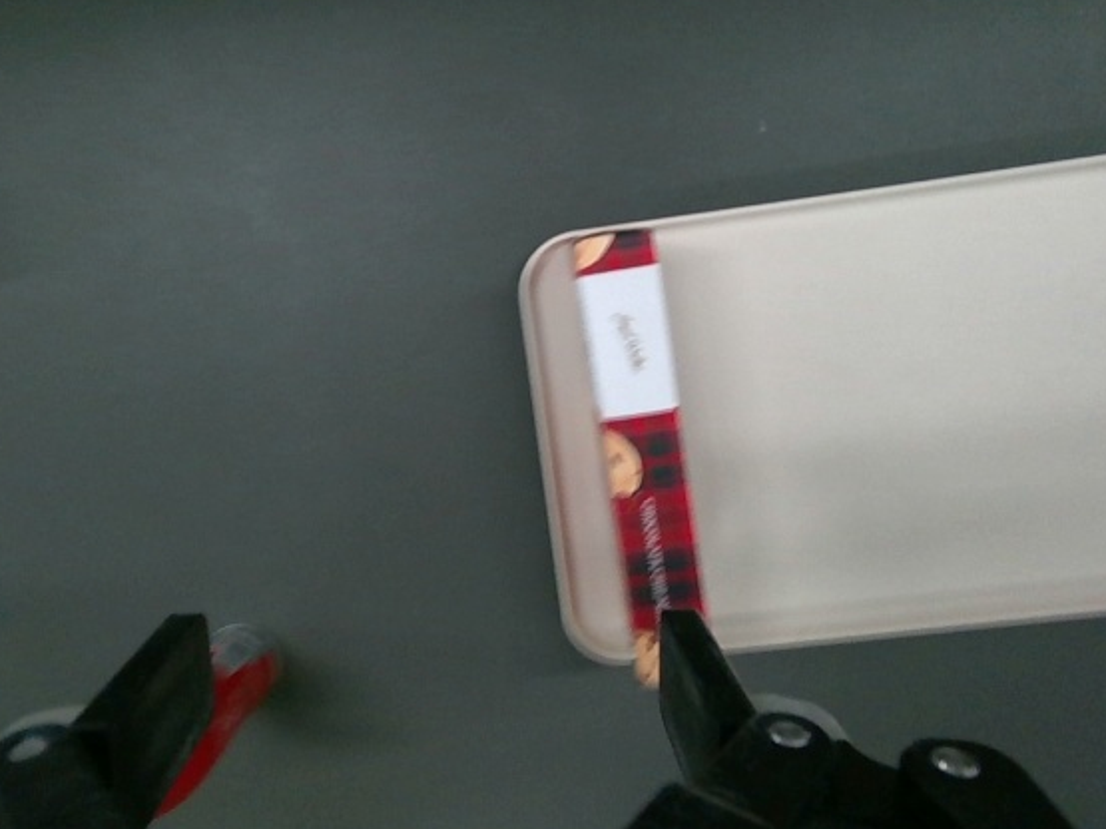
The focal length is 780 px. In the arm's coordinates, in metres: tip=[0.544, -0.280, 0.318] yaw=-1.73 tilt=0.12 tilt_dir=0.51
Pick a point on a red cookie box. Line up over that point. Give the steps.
Red cookie box: at (640, 457)
Where the gripper would land: (503, 417)
Offset right in the picture ≈ 0.072 m
Offset up in the picture ≈ -0.008 m
Picture right, in the arm's axes = (cos(yaw), sin(yaw)) = (cos(-1.73), sin(-1.73)) = (-0.159, -0.987)
Picture up, in the arm's axes = (-sin(yaw), cos(yaw)) = (0.987, -0.159)
Move = offset right · picture right + offset up · picture up = 0.072 · (-0.159, -0.987) + (-0.008) · (0.987, -0.159) = (-0.019, -0.070) m
New position = tip + move = (0.544, -0.280) + (-0.019, -0.070) = (0.525, -0.350) m
Length of the move = √((-0.019)² + (-0.070)²) = 0.073 m
Lined up before the move (within 0.02 m)? 0.073 ≥ 0.02, so no
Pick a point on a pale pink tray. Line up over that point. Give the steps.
Pale pink tray: at (879, 437)
Where the gripper would land: (503, 417)
Offset right in the picture ≈ 0.224 m
Offset up in the picture ≈ -0.011 m
Picture right, in the arm's axes = (cos(yaw), sin(yaw)) = (cos(-1.73), sin(-1.73)) = (-0.159, -0.987)
Picture up, in the arm's axes = (-sin(yaw), cos(yaw)) = (0.987, -0.159)
Move = offset right · picture right + offset up · picture up = 0.224 · (-0.159, -0.987) + (-0.011) · (0.987, -0.159) = (-0.046, -0.219) m
New position = tip + move = (0.544, -0.280) + (-0.046, -0.219) = (0.498, -0.499) m
Length of the move = √((-0.046)² + (-0.219)²) = 0.224 m
Lined up before the move (within 0.02 m)? 0.224 ≥ 0.02, so no
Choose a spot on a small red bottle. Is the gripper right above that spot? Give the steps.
Small red bottle: at (232, 706)
Where the gripper would land: (503, 417)
Offset right in the picture ≈ -0.159 m
Offset up in the picture ≈ -0.165 m
Picture right, in the arm's axes = (cos(yaw), sin(yaw)) = (cos(-1.73), sin(-1.73)) = (-0.159, -0.987)
Picture up, in the arm's axes = (-sin(yaw), cos(yaw)) = (0.987, -0.159)
Move = offset right · picture right + offset up · picture up = -0.159 · (-0.159, -0.987) + (-0.165) · (0.987, -0.159) = (-0.138, 0.183) m
New position = tip + move = (0.544, -0.280) + (-0.138, 0.183) = (0.406, -0.097) m
Length of the move = √((-0.138)² + 0.183²) = 0.229 m
Lined up (within 0.02 m)? 0.229 ≥ 0.02, so no
